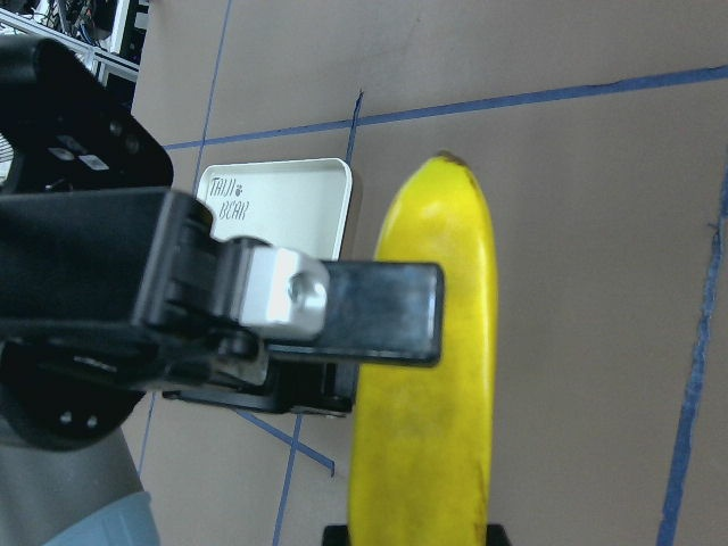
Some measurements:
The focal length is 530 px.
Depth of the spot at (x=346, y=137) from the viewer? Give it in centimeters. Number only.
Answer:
65.1
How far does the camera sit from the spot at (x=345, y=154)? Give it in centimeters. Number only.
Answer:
64.9
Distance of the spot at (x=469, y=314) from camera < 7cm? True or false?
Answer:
false
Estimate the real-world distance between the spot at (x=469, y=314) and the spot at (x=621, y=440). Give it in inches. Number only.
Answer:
12.3
